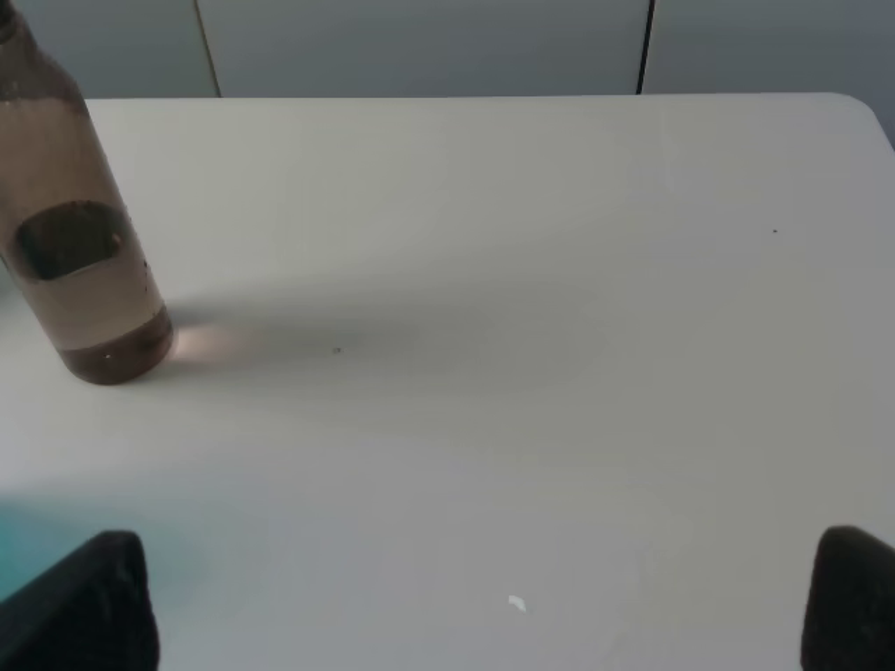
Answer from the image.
How close are the fingertips to the bottle at pixel [70, 245], distance-wise? ~13.9 inches
